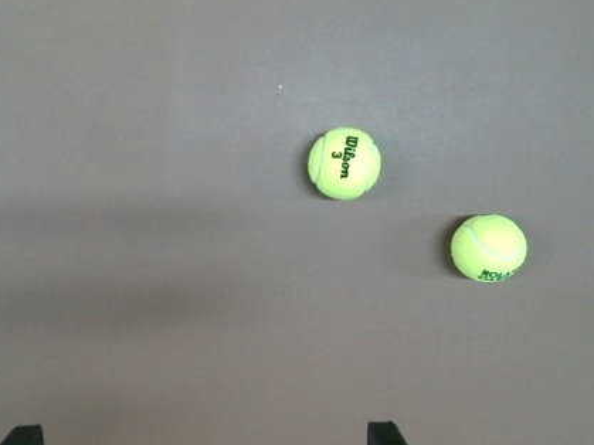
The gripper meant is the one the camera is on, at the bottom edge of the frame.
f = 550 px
* **the yellow-green tennis ball seen at (486, 244) height off gripper centerline, wrist view:** 0.3 inches up
* **fingers to the yellow-green tennis ball seen at (486, 244) forward along the approach axis:** 14.1 inches
* **the yellow-green tennis ball seen at (486, 244) lateral side relative to the gripper:** Right
